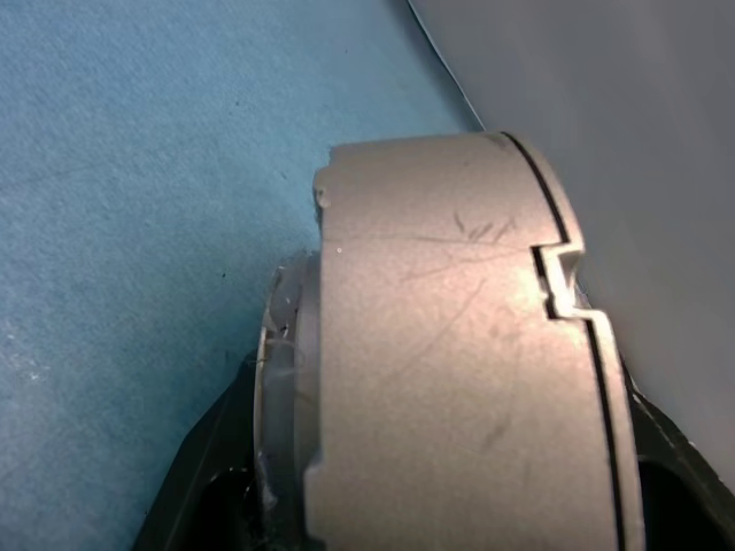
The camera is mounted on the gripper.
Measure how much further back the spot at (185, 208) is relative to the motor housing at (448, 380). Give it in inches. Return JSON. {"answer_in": 2.4}
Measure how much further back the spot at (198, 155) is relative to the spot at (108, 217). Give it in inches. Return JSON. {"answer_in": 1.1}
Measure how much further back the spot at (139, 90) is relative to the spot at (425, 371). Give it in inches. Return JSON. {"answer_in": 2.7}
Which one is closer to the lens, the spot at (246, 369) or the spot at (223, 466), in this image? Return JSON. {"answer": "spot at (223, 466)"}
